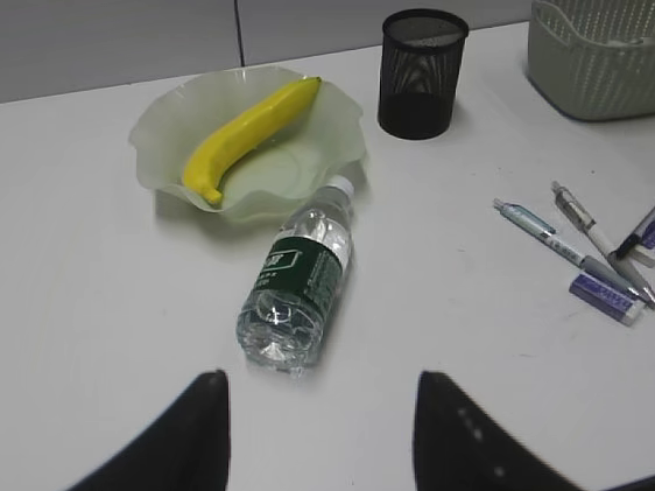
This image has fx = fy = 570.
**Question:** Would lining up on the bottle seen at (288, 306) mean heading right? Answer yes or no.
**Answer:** No.

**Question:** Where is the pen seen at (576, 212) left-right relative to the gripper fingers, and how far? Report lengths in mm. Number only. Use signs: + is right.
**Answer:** +227

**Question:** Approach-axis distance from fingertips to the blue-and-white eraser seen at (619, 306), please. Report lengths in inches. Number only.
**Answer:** 11.4

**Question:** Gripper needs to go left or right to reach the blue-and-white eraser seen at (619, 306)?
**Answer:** right

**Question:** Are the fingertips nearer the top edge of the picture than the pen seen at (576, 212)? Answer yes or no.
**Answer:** No.

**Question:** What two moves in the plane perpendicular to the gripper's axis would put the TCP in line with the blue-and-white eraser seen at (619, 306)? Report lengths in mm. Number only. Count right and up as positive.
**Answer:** [+225, -110]

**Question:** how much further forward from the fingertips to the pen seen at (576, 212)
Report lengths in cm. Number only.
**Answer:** 38.2

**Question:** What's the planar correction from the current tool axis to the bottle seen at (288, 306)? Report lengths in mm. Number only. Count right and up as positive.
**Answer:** [-17, -91]

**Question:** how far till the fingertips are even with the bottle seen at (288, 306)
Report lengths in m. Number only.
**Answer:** 0.247

